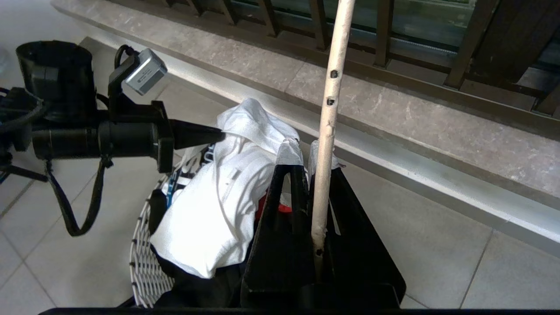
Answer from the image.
How far off is pixel column 429, row 207 from whoever took this picture? 71.3 cm
What's the camera's distance to the garment at column 218, row 209? 38.9 cm
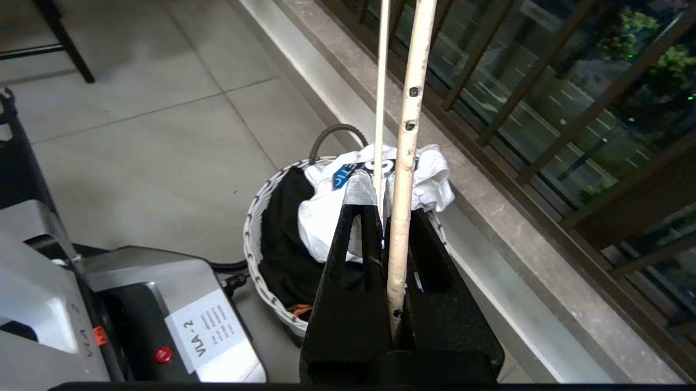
How far off is the garment at column 326, row 217 from whoever took this picture? 57.5 cm
What's the camera's distance to pixel column 283, row 210? 65.5 cm
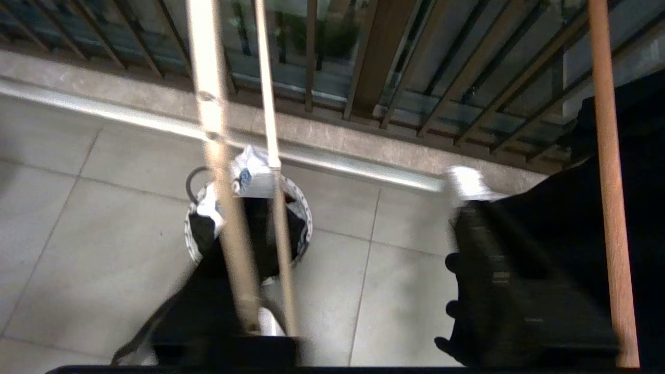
How far off is the laundry basket at column 300, row 208 from whoever took this picture? 108.4 cm
What's the camera's distance to pixel column 507, row 82? 86.2 cm
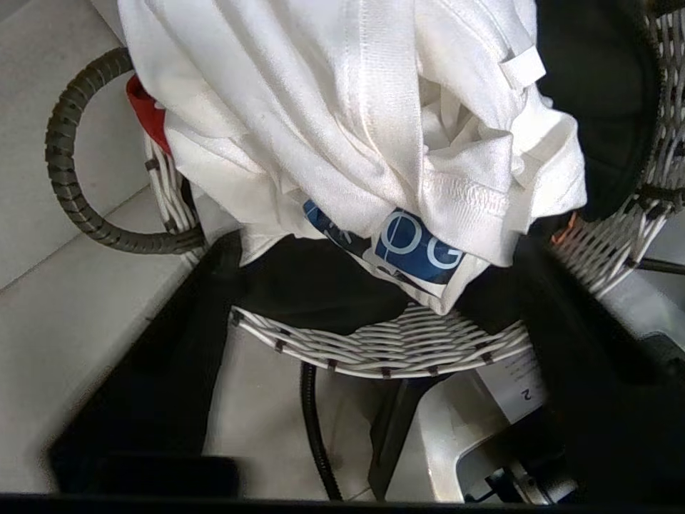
How far off is the red cloth at column 146, row 114 from whoever took this picture? 26.3 cm
What's the camera's distance to the laundry basket at column 394, row 347? 37.2 cm
